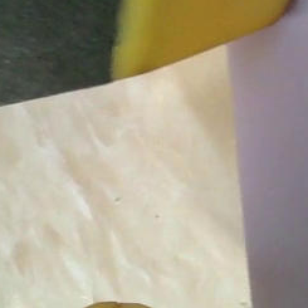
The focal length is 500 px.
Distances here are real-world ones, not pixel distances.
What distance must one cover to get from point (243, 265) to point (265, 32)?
0.05 meters

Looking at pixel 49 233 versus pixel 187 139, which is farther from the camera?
pixel 49 233

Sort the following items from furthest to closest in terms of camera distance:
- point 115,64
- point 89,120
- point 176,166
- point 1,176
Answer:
point 1,176 → point 89,120 → point 176,166 → point 115,64

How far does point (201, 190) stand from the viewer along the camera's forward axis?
12.1 centimetres

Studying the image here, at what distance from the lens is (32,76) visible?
78 mm

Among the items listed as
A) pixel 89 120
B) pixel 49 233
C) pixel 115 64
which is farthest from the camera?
pixel 49 233

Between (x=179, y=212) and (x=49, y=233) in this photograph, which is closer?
(x=179, y=212)

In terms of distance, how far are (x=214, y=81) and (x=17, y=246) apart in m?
0.12

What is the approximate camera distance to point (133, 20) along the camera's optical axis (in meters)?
0.07

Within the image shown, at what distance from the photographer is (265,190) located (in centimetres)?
10.8

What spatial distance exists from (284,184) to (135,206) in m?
0.05

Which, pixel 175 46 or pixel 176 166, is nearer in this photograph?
pixel 175 46

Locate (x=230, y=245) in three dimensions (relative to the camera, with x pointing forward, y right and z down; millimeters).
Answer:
(117, 18, 21)

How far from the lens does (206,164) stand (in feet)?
0.39

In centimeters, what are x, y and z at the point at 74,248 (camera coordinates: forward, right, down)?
(16.5, -2.7, 3.2)

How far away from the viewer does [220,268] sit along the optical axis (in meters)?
0.12

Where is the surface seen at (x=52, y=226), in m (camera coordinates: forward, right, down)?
(0.175, -0.036, 0.026)

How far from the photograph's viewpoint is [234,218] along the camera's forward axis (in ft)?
0.38

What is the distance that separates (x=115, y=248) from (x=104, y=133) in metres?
0.03

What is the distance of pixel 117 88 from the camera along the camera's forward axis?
13.9 cm

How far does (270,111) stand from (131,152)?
0.05 m

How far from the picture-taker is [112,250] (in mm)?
150
